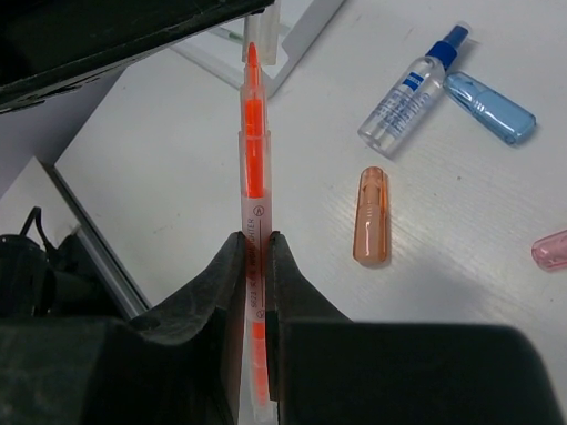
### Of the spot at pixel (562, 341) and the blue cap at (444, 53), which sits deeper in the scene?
the blue cap at (444, 53)

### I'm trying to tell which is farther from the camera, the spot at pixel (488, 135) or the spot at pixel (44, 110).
The spot at pixel (44, 110) is further.

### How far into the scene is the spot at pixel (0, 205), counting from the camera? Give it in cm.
Somewhere near 65.7 centimeters.

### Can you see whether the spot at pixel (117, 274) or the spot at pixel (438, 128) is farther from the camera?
The spot at pixel (117, 274) is more distant.

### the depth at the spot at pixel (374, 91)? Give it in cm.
Looks like 41.4 centimeters.

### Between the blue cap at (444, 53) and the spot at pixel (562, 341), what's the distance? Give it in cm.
Around 23.7 centimeters, point to point.

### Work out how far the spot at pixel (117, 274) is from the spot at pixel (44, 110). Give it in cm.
It comes to 31.1 centimeters.

